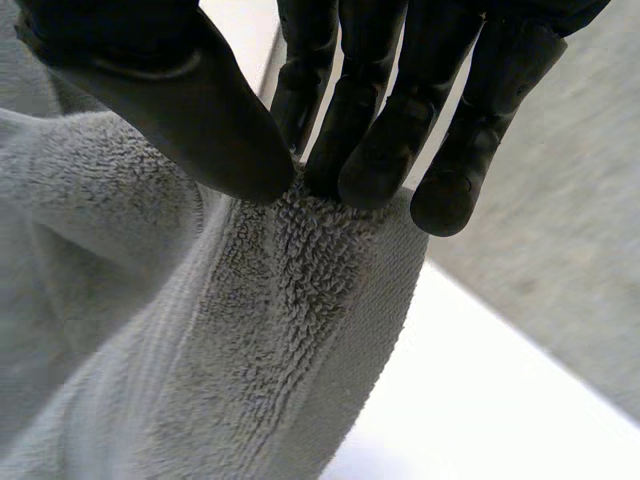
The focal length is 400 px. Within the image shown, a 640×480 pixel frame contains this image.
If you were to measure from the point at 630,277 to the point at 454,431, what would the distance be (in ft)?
1.132

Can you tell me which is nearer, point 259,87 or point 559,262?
point 559,262

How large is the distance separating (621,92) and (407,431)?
0.526 metres

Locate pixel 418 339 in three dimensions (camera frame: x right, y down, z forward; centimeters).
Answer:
(14.2, 14.3, 54.9)

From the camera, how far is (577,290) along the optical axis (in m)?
0.595

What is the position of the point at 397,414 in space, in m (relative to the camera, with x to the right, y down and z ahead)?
(0.090, 0.198, 0.437)

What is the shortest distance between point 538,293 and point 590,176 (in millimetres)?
195

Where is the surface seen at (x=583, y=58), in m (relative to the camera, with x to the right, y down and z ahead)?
(0.380, -0.254, 0.555)

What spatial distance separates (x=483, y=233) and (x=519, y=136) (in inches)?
6.64

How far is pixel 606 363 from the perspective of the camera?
22.83 inches

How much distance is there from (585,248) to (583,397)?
0.217 meters

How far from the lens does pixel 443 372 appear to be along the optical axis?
0.513m

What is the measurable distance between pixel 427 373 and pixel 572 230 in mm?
318

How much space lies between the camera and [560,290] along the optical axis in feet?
2.002

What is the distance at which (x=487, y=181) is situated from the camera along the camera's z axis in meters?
0.668

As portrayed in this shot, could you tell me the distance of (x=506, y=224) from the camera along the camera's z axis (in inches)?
25.79

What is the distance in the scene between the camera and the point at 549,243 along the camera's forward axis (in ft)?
2.012

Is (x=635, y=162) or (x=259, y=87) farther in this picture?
(x=259, y=87)

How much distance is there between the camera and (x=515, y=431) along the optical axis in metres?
0.471

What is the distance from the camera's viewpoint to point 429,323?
1.931 feet
